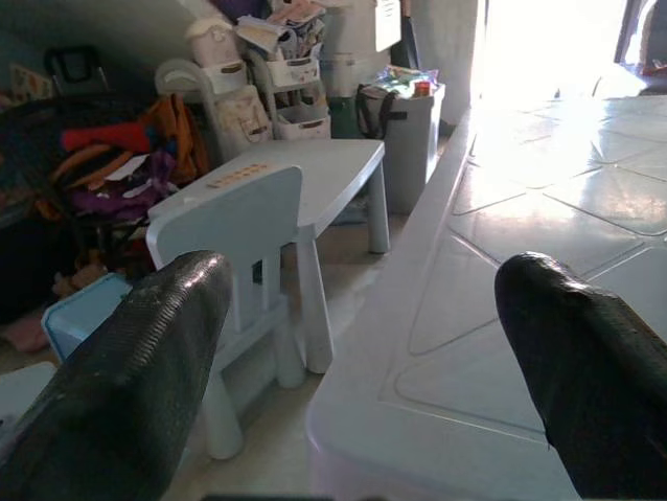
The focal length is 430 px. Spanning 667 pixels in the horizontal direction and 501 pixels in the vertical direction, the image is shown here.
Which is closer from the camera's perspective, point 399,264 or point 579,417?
point 579,417

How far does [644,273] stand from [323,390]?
0.672 ft

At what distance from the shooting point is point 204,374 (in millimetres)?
85

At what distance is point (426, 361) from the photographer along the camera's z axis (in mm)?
201

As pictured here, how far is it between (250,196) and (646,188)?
621 millimetres

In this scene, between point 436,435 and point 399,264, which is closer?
point 436,435

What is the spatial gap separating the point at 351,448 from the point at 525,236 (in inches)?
8.25

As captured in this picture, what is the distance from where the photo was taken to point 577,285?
0.08m

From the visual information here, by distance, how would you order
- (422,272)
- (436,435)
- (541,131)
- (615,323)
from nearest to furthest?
(615,323) < (436,435) < (422,272) < (541,131)

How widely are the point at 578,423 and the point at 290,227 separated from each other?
34.39 inches

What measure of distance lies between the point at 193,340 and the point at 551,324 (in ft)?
0.22

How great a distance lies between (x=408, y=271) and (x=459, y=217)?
0.313 ft

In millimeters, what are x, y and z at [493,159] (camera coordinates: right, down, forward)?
(180, -102, 475)

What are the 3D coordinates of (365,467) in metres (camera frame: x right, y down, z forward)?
(0.012, 0.082, 0.162)

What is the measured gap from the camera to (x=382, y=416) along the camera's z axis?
177mm

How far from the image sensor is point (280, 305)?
1.01 meters

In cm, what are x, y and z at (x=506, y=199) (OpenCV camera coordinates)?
(15.1, -4.5, 37.0)

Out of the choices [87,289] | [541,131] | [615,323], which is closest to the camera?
[615,323]

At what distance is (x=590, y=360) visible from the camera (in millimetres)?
69

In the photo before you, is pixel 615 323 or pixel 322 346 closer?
pixel 615 323

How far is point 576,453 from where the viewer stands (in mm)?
76

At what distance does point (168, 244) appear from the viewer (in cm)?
68.6

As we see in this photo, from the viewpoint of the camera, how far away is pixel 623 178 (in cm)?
39.8
